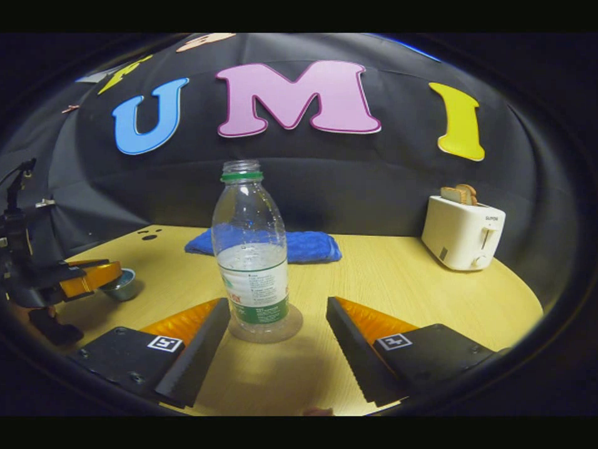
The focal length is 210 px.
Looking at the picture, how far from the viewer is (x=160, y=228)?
0.61 meters

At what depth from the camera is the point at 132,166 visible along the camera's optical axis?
48.3 centimetres

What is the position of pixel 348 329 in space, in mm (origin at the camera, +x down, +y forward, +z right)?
(64, 99, 30)

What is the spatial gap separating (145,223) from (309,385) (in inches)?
28.56

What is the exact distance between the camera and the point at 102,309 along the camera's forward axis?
0.20 meters

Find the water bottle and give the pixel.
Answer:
(251, 250)

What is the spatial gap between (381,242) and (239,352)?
1.529 ft

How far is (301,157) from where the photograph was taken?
500mm

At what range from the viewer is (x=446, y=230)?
0.38 meters

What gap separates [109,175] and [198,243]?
46.0cm

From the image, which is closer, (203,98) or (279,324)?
(279,324)

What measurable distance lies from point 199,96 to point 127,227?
1.778 feet

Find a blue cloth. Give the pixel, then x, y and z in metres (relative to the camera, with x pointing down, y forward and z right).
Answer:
(307, 245), at (0.051, 0.444, 0.019)

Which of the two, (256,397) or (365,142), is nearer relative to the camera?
(256,397)

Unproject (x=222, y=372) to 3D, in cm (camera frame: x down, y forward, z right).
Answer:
(17.2, 14.9, -7.3)

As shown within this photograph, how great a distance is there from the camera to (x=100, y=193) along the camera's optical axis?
442mm

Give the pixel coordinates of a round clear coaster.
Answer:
[294,325]

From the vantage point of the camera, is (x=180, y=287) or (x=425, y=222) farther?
(x=425, y=222)

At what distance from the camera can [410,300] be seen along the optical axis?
28.0 centimetres

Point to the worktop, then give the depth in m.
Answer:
(407, 300), 0.281 m

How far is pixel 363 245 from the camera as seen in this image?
1.672 ft

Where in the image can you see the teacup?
[122,284]
